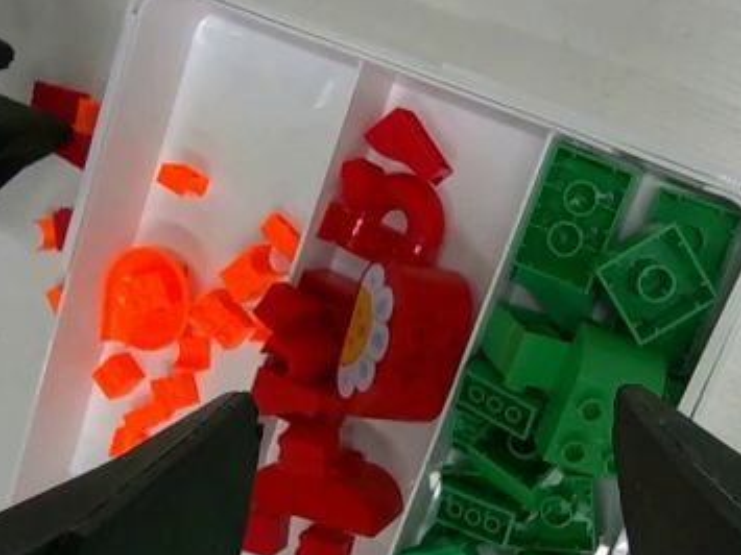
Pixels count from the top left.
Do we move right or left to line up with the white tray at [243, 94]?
Left
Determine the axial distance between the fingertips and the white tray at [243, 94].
~22.6 centimetres
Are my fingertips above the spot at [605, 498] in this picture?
Yes
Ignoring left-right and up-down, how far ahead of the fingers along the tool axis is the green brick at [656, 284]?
~10.9 centimetres
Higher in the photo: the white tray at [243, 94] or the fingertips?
The white tray at [243, 94]
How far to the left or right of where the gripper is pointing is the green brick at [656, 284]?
Right 7.3 centimetres
